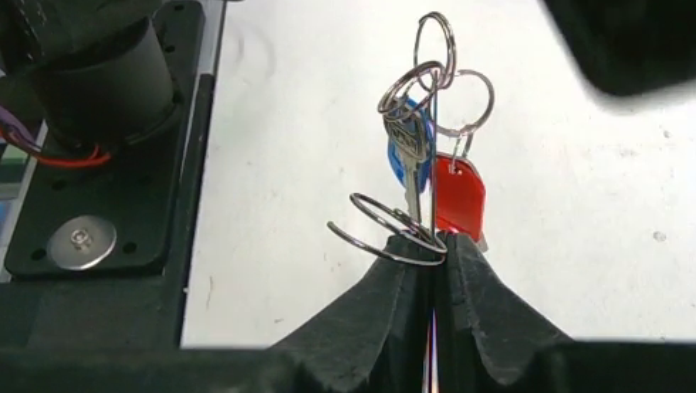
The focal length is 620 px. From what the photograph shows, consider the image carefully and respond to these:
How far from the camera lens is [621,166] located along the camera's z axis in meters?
0.337

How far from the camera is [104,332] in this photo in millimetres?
292

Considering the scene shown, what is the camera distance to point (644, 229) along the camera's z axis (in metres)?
0.311

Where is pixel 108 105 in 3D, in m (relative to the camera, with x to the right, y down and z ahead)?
(-0.115, -0.045, 0.321)

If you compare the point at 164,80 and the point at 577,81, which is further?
the point at 577,81

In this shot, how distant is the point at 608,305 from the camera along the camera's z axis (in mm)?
287

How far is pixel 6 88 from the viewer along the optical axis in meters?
0.387

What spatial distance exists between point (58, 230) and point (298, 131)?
0.129 m

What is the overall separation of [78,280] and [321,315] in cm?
24.4

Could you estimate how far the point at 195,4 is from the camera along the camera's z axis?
1.365 ft

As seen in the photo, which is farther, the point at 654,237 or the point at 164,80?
the point at 164,80

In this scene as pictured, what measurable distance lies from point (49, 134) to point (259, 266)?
0.140 m

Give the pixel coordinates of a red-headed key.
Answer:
(460,199)

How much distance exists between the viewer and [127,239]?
0.315m

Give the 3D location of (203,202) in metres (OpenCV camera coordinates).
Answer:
(-0.073, 0.003, 0.334)

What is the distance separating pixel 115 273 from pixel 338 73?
0.562 feet

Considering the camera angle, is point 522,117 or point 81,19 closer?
point 81,19

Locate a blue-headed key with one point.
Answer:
(395, 161)

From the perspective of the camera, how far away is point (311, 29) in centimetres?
41.5
